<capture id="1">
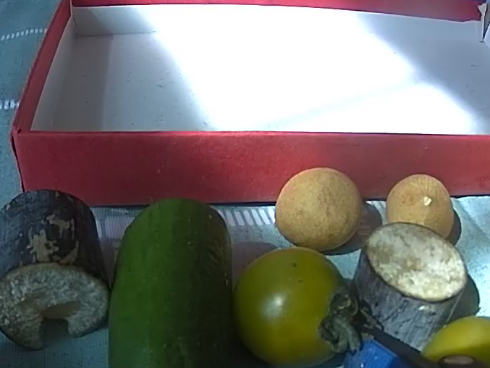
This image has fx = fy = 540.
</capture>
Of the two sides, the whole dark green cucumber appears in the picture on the left.
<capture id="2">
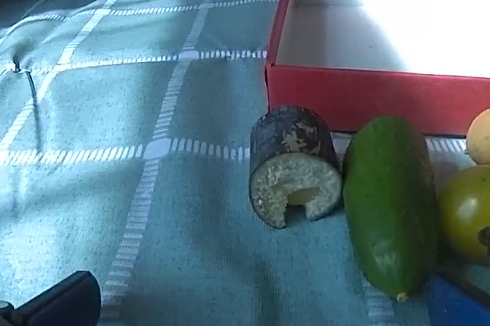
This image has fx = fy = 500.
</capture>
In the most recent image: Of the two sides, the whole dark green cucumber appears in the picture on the right.
